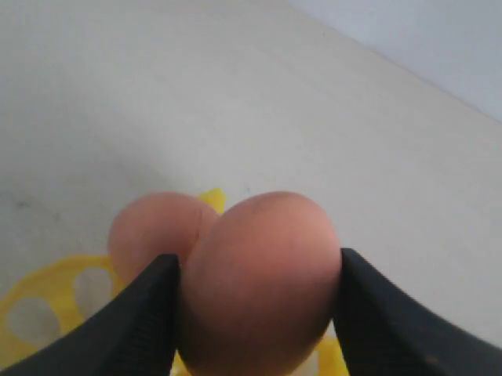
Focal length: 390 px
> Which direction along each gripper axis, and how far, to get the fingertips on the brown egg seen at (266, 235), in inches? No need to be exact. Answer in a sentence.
It needs 0 inches to the right, 1 inch up and 1 inch back.
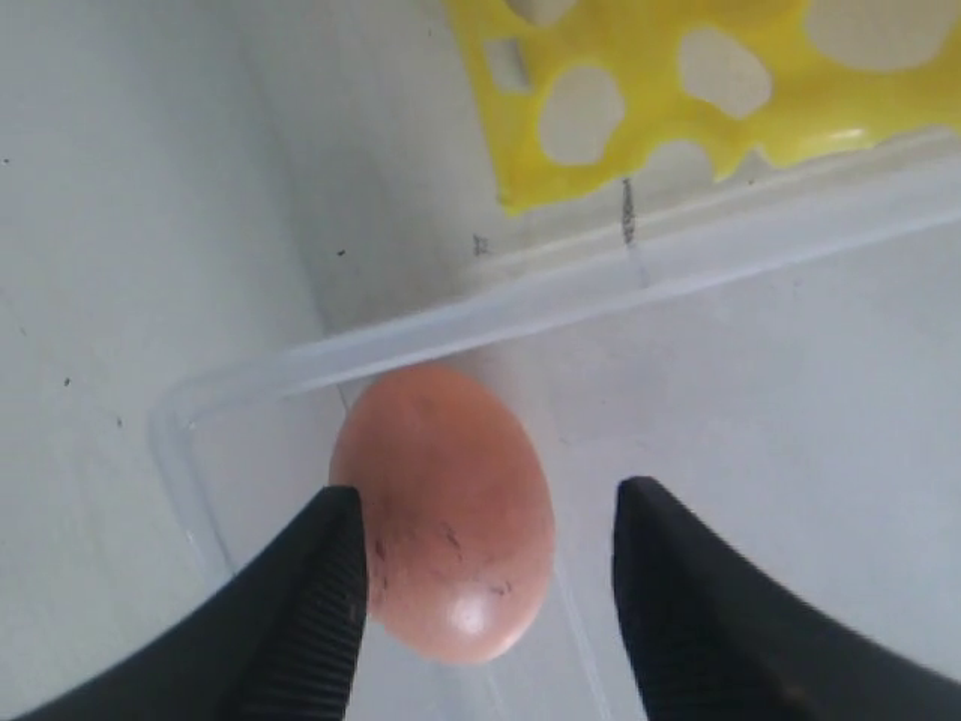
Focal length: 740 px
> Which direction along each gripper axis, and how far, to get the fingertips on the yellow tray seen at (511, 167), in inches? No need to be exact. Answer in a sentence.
It needs 0 inches to the right, 2 inches up and 2 inches forward.
